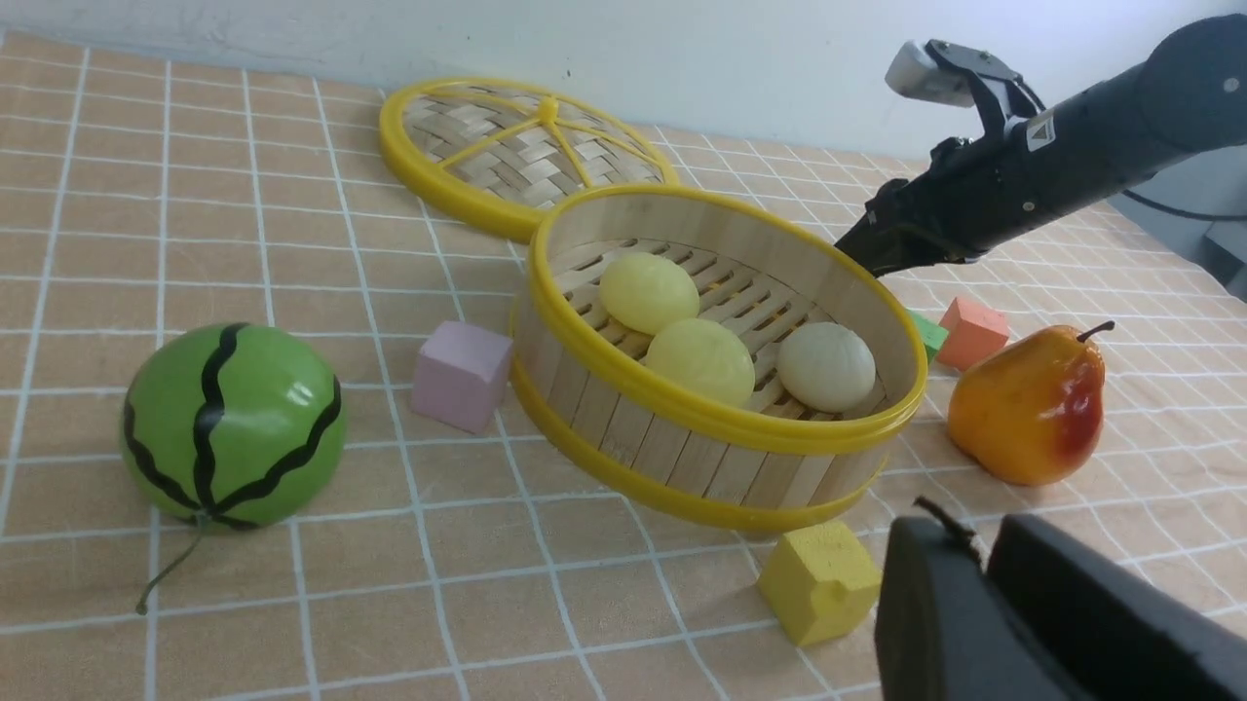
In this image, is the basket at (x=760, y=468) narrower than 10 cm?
No
